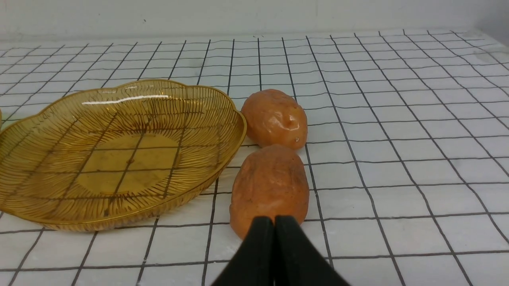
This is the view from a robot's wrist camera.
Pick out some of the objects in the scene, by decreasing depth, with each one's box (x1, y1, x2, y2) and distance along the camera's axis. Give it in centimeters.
- amber plastic bowl: [0, 80, 247, 231]; 39.5 cm
- orange-brown potato: [241, 89, 308, 150]; 37.1 cm
- orange-brown potato: [229, 144, 309, 240]; 27.0 cm

